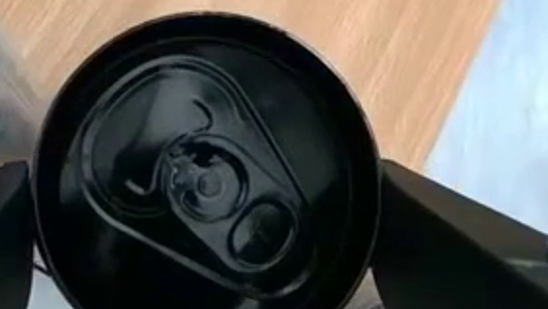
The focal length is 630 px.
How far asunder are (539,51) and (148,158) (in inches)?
11.64

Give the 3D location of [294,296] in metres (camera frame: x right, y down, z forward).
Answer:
(0.002, 0.021, 0.098)

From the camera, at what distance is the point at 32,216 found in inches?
3.73

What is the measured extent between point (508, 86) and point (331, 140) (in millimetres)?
260

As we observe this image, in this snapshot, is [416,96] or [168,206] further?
[416,96]

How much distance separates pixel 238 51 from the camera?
0.329ft

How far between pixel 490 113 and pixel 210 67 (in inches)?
10.33

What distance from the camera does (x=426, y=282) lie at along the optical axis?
91 mm

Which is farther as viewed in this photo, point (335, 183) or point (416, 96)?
point (416, 96)

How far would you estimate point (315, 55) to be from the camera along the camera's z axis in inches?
4.00

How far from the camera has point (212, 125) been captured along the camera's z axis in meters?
0.10

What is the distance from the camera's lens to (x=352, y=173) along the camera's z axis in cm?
10.3

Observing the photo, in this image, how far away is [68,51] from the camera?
0.24 meters

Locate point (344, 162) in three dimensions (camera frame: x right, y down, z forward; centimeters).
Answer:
(1.0, 0.1, 10.3)

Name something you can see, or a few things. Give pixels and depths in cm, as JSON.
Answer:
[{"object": "black-topped can", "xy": [206, 187], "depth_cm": 9.6}]

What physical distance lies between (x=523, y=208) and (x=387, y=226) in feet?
0.83

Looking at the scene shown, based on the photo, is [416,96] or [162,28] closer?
[162,28]

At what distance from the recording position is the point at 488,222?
87 mm
